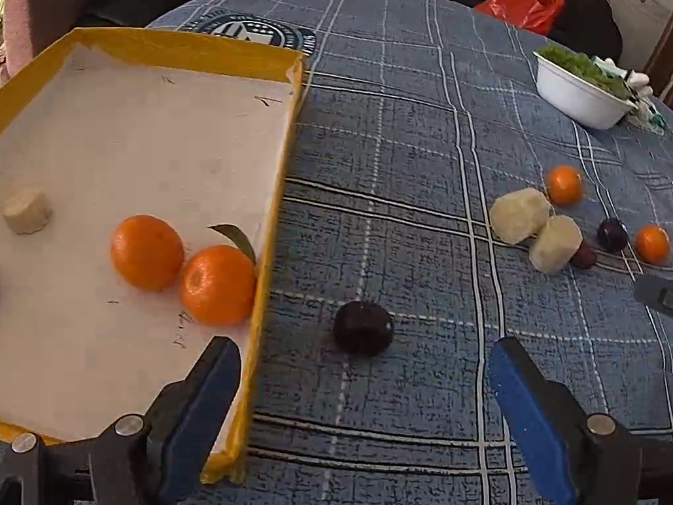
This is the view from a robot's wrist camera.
Given the red bag and the yellow-rimmed tray, the farther one from the lens is the red bag.
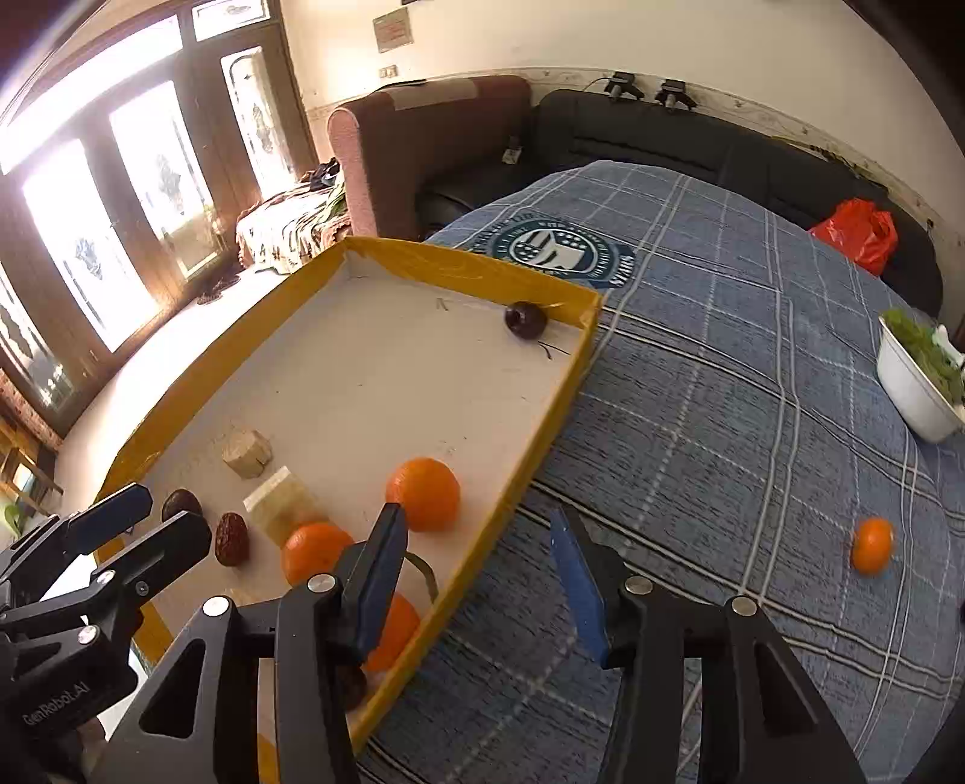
Given the orange near (423, 485) and the yellow-rimmed tray, the farther one from the lens is the yellow-rimmed tray.
